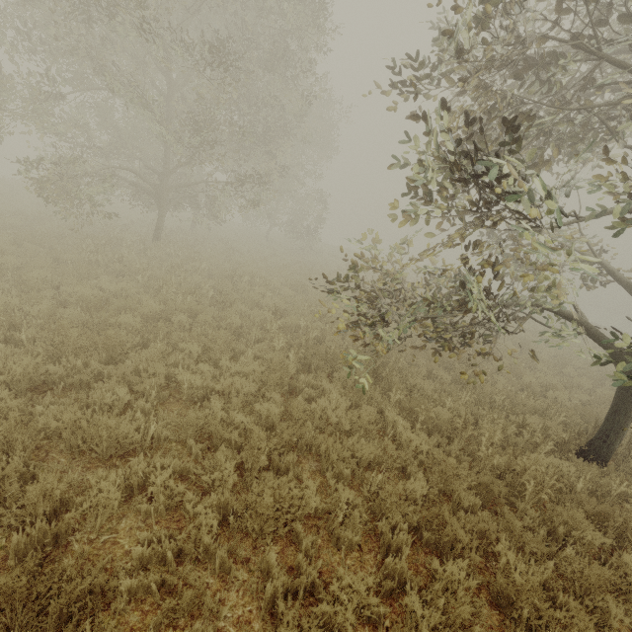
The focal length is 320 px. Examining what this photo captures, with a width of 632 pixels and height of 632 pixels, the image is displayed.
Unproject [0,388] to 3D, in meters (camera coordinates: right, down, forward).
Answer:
(-4.14, 0.95, 4.14)

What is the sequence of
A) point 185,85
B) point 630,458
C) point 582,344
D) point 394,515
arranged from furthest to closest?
1. point 582,344
2. point 185,85
3. point 630,458
4. point 394,515

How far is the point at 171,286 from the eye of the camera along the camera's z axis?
9328 mm

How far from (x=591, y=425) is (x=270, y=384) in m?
8.23

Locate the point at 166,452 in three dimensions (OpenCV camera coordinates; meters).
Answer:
(-2.18, 2.00, 4.61)

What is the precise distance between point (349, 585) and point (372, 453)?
6.46 feet

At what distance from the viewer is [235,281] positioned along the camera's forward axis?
12766 mm

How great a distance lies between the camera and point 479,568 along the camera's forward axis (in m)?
4.16

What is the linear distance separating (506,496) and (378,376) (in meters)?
3.62

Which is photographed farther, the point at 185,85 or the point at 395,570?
the point at 185,85

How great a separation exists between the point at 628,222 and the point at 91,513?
7.07m

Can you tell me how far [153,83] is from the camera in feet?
42.1

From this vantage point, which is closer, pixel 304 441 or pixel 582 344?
pixel 304 441

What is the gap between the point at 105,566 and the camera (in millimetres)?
3150

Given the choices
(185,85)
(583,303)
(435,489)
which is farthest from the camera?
(583,303)

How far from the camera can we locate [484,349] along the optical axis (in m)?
5.06

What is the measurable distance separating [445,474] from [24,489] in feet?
18.5

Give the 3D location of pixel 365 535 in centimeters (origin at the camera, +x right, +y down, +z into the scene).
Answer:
(66, 291, 419)

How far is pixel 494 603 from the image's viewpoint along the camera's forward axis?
378cm

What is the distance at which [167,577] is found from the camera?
3.05 metres

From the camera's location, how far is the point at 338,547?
3.92m

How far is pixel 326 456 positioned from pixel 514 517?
118 inches
